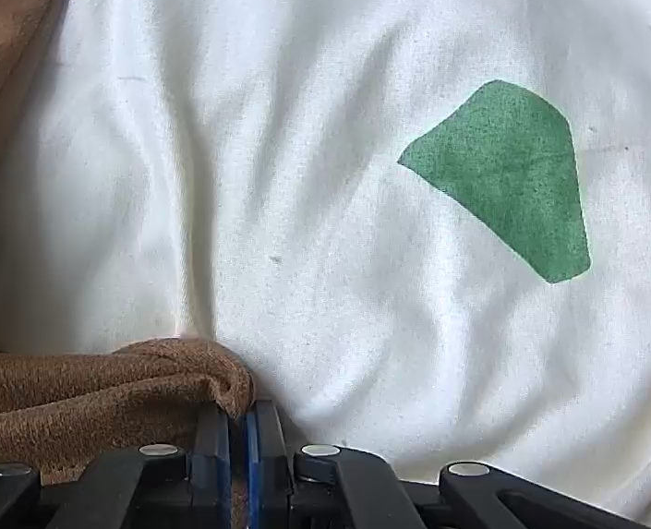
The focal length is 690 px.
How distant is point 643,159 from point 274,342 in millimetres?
110

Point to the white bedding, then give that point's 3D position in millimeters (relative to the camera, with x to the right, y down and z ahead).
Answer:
[340, 19], at (5, -70, 189)

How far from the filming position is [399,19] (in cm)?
18.8

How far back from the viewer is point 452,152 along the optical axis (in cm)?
17.7

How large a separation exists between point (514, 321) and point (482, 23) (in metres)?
0.085

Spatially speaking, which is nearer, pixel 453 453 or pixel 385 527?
pixel 385 527

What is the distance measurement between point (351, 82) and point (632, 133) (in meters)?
0.080

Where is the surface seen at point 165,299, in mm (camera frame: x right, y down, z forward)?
(-40, 9, 169)

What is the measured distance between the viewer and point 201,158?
17.8cm

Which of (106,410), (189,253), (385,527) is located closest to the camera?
(385,527)

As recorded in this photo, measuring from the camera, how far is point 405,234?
6.76 inches

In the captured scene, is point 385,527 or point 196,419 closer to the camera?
point 385,527

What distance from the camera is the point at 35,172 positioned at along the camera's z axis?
0.180 m

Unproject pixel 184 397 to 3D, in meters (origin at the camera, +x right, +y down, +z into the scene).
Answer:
(-0.030, 0.029, 0.145)

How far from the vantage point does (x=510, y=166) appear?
17.5 centimetres

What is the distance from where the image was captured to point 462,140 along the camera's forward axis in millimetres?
178

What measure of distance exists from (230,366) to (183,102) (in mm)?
76

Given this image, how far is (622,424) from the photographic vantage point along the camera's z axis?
0.151 metres
